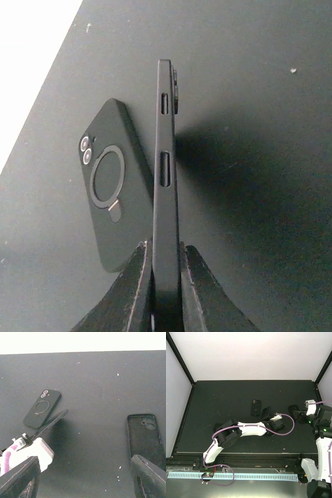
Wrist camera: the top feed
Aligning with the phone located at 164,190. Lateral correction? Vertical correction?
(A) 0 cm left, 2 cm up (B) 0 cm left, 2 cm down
A
